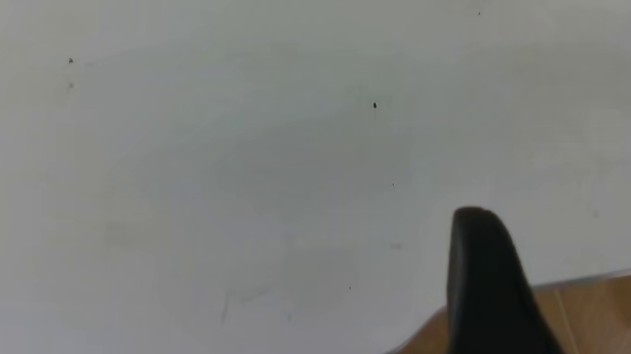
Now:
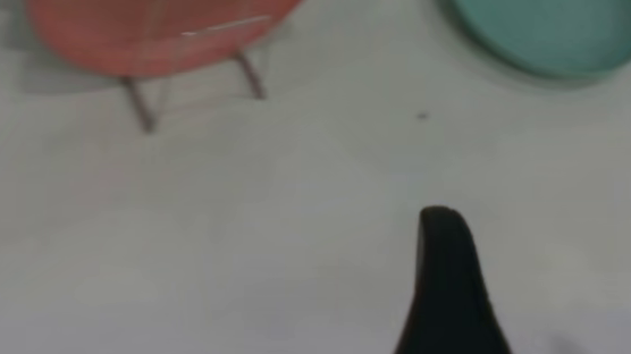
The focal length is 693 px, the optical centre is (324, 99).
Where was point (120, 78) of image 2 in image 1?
out of view
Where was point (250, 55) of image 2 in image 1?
out of view
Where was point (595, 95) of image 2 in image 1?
out of view
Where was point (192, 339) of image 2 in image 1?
[448, 88]
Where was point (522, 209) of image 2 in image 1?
out of view
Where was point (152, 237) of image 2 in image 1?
[418, 10]
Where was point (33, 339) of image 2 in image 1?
[322, 71]
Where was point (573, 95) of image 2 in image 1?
out of view
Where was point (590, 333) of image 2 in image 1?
out of view
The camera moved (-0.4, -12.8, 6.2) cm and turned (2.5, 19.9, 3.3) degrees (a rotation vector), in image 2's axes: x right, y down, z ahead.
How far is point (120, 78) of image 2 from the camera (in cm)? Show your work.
Same point in image 1: out of view, so can't triangulate
Depth: about 48.5 cm
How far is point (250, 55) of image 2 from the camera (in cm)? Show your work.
Same point in image 1: out of view, so can't triangulate
Depth: about 52.2 cm
